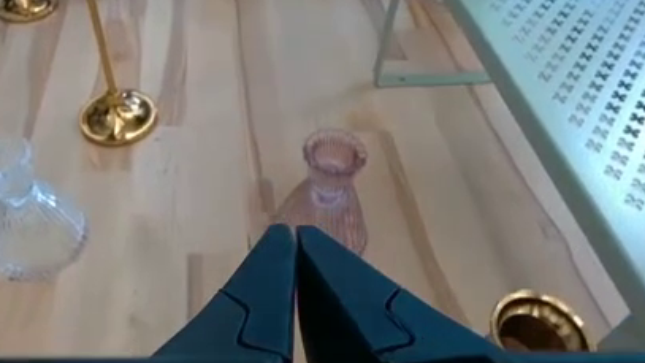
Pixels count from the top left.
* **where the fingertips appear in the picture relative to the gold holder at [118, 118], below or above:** below
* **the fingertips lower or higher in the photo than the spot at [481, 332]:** higher
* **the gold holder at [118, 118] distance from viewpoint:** 43.7cm
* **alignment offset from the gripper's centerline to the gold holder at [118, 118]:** left: 12.7cm, then down: 6.1cm
